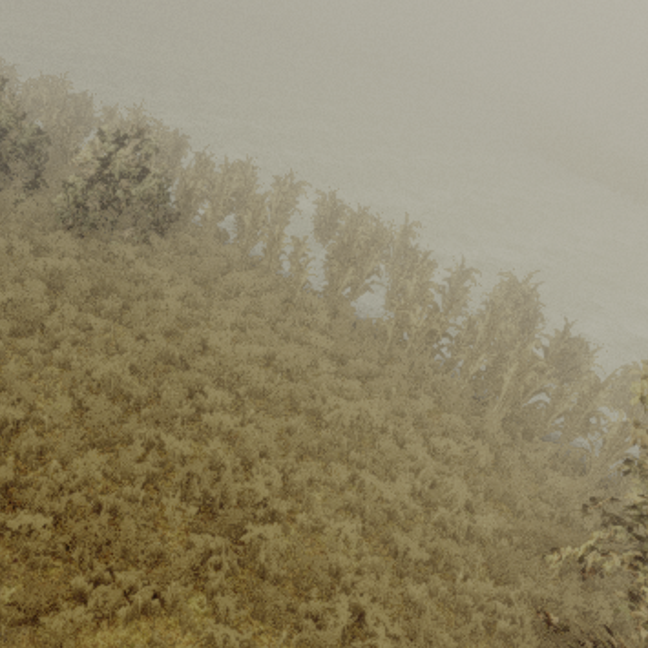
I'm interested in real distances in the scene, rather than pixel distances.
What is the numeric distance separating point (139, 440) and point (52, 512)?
64.6 inches

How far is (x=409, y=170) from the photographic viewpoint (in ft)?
102

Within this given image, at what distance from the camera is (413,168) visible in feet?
104

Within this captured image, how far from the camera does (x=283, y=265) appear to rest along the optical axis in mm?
16531

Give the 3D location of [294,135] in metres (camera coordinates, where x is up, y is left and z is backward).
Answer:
(10.09, 1.70, -31.24)

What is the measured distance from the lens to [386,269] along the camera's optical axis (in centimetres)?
1769

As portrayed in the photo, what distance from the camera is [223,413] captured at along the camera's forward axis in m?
9.70

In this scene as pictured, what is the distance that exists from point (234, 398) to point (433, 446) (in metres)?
3.68

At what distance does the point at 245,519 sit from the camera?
802 centimetres

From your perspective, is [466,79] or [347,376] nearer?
[347,376]

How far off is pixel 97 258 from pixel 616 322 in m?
16.3

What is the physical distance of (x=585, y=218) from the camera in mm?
32253

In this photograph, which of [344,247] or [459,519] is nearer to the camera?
[459,519]

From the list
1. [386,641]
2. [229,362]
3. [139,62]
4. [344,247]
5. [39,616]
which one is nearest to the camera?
[39,616]

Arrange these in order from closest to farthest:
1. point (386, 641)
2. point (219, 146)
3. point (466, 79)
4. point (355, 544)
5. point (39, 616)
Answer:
point (39, 616) → point (386, 641) → point (355, 544) → point (219, 146) → point (466, 79)

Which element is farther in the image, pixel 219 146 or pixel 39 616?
pixel 219 146

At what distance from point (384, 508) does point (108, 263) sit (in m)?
7.98

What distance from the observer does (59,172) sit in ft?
52.9
